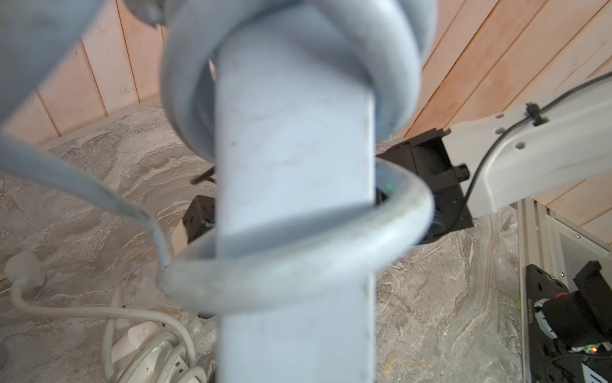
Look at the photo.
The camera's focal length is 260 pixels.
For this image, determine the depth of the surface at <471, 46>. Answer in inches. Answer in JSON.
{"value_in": 21.7}
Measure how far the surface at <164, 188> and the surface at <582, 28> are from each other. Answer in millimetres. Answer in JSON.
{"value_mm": 740}
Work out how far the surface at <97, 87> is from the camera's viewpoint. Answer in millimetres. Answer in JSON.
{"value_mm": 392}
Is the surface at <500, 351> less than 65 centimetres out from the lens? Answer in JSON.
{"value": true}
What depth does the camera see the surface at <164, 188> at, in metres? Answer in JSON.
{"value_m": 0.371}
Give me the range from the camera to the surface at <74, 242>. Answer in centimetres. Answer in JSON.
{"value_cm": 29.7}
